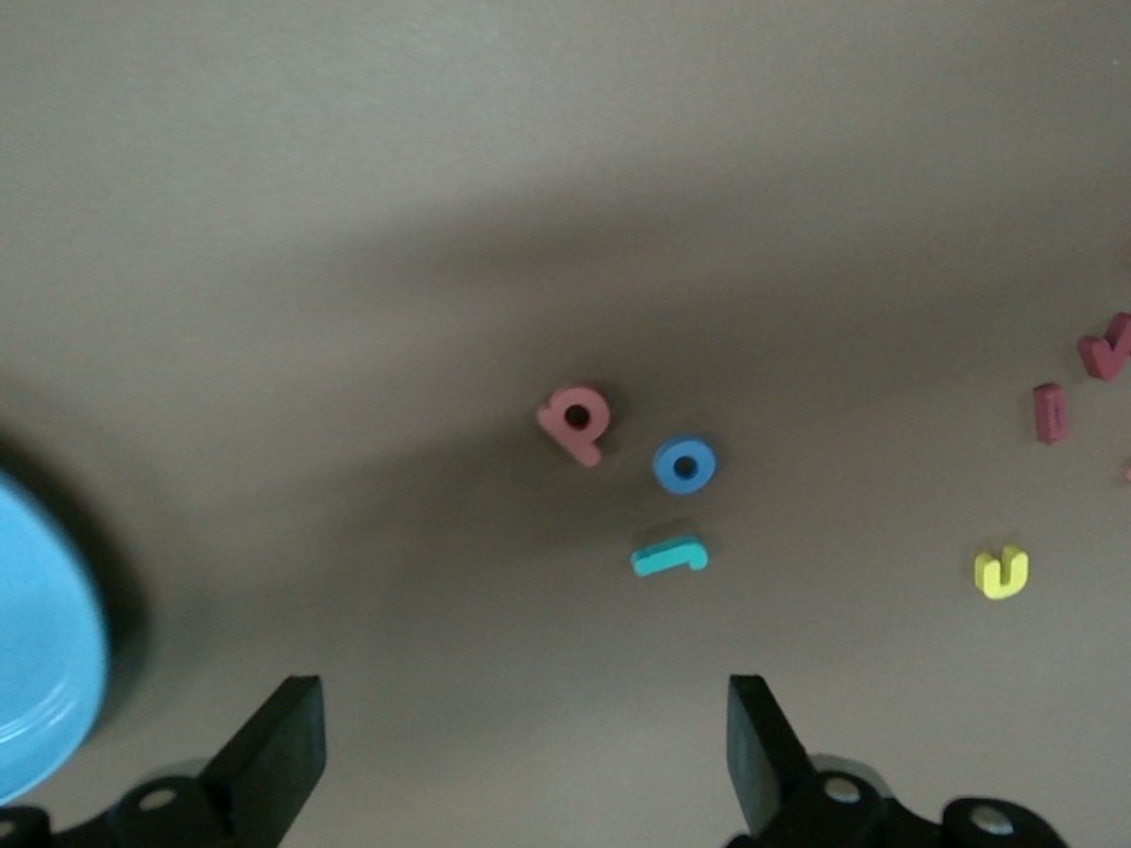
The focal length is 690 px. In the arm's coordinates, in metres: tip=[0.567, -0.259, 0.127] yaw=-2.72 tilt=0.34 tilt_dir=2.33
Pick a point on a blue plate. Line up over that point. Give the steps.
Blue plate: pixel (53, 626)
Spot straight below the gripper: (507, 454)
Error right in the image ≈ -0.189 m
Error up in the image ≈ -0.057 m
Image right, in the arm's axes = (cos(yaw), sin(yaw)) = (cos(-2.72), sin(-2.72)) = (-0.912, -0.409)
Image up, in the arm's axes = (-sin(yaw), cos(yaw)) = (0.409, -0.912)
Move = error right × image right + error up × image up = -0.189 × (-0.912, -0.409) + (-0.057) × (0.409, -0.912) = (0.149, 0.129) m
Target = tip + move = (0.567, -0.259) + (0.149, 0.129) = (0.716, -0.130) m
Distance to move = √(0.149² + 0.129²) = 0.197 m
Already lined up (within 0.02 m)? 0.197 ≥ 0.02, so no
